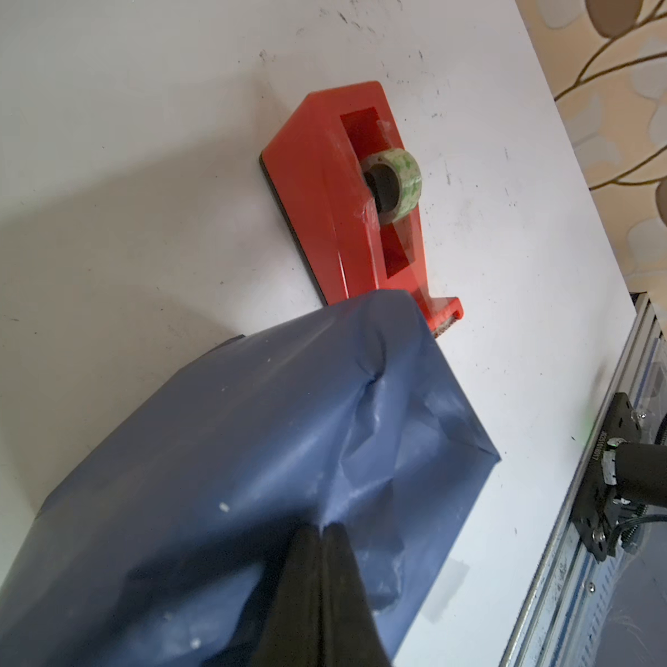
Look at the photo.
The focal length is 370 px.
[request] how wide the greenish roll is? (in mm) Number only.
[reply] 28
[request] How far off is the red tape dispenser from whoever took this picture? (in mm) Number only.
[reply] 202
